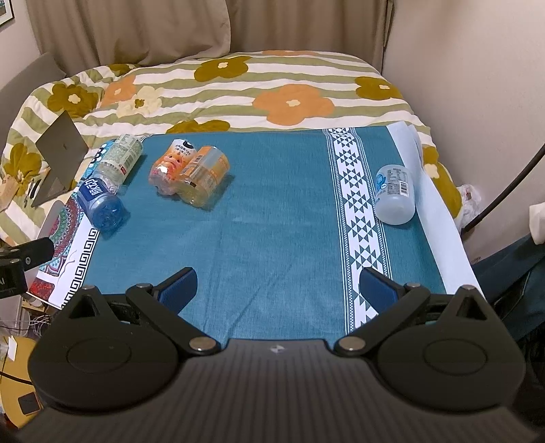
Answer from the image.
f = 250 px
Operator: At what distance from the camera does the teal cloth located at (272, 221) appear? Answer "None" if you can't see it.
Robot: 36.1 centimeters.
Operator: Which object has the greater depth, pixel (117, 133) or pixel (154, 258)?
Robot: Pixel (117, 133).
